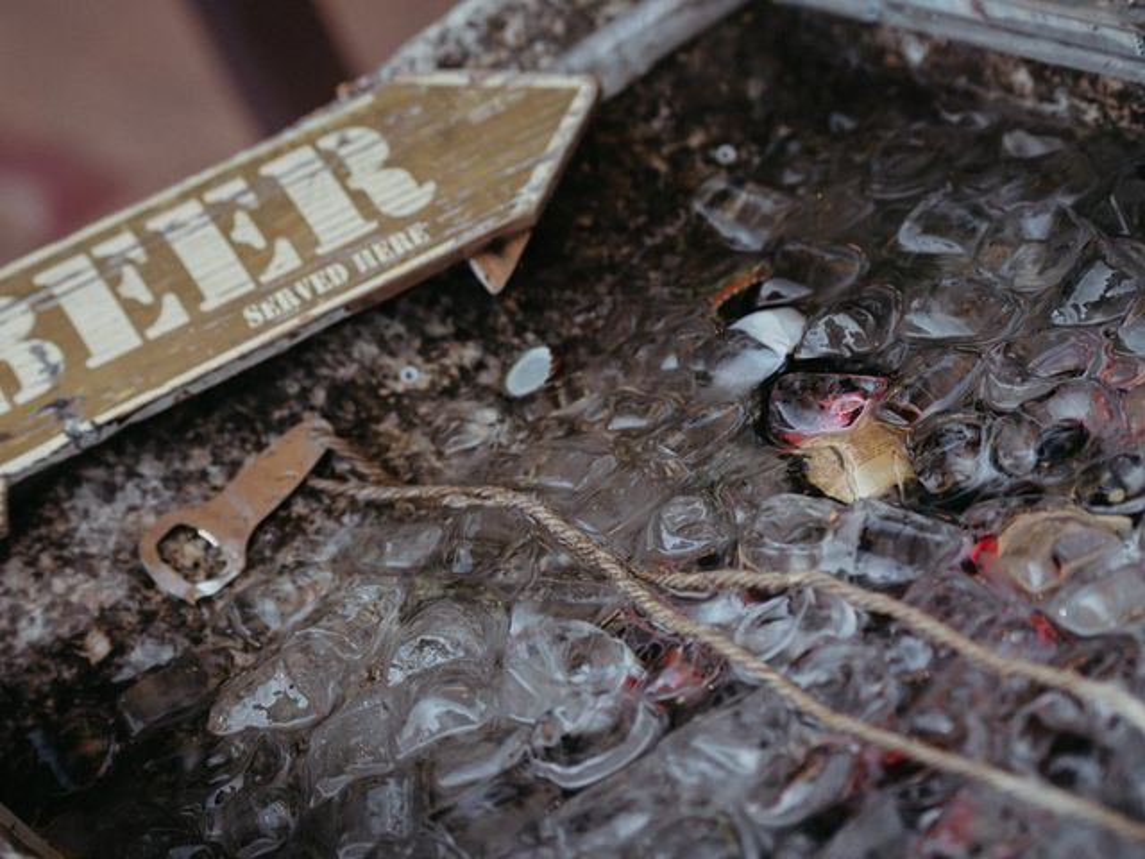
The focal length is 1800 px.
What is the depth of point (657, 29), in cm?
86.7
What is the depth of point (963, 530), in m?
0.659
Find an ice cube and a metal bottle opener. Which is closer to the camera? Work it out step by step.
Ice cube: at (891, 544), depth ≈ 65.3 cm
Metal bottle opener: at (235, 512), depth ≈ 76.9 cm
Depths: 65.3 < 76.9
Answer: ice cube
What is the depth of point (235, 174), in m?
0.820
